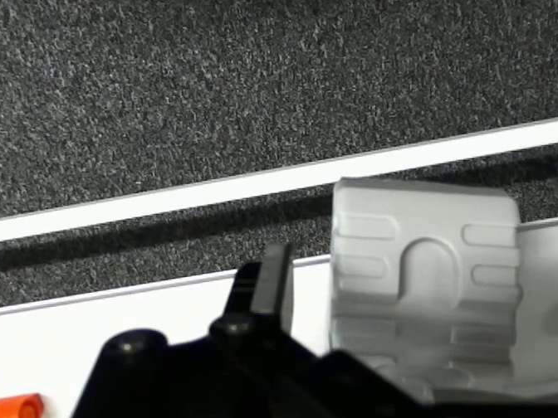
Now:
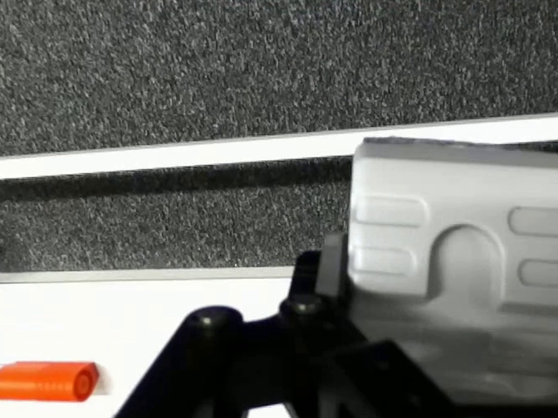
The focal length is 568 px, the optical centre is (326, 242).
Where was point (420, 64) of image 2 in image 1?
[332, 105]
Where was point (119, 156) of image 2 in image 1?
[39, 219]
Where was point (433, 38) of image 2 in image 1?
[341, 81]
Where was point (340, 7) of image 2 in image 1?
[250, 60]
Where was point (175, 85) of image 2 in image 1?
[93, 146]
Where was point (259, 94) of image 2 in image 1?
[180, 148]
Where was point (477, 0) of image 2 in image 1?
[377, 43]
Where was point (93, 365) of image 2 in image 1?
[37, 395]
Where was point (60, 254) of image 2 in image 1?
out of view
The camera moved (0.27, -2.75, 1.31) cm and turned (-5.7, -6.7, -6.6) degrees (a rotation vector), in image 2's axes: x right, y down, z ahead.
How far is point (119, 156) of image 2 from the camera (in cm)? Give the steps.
Same point in image 1: (39, 219)
Lens distortion: small
Corrected for the turn = (39, 219) rotated by (5.7, 6.7, 6.6) degrees = (123, 137)
Parallax in y = 137 − 156 = -19 px
Pixels from centre = 137 − 242 = -105 px
Depth = (focal length × move down − pixels from centre × move ahead) ÷ parallax = (568 × (-2.75) − (-105) × 1.31) ÷ (-19) = (-1562 − (-137.55)) ÷ (-19) = -1424.45 ÷ (-19) = 75.0 cm
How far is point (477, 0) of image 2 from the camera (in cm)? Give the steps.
Same point in image 1: (377, 43)
Lens distortion: small
Corrected for the turn = (377, 43) rotated by (5.7, 6.7, 6.6) degrees = (476, -16)
Parallax in y = -16 − 0 = -16 px
Pixels from centre = -16 − 242 = -258 px
Depth = (focal length × move down − pixels from centre × move ahead) ÷ parallax = (568 × (-2.75) − (-258) × 1.31) ÷ (-16) = (-1562 − (-337.98)) ÷ (-16) = -1224.02 ÷ (-16) = 76.5 cm
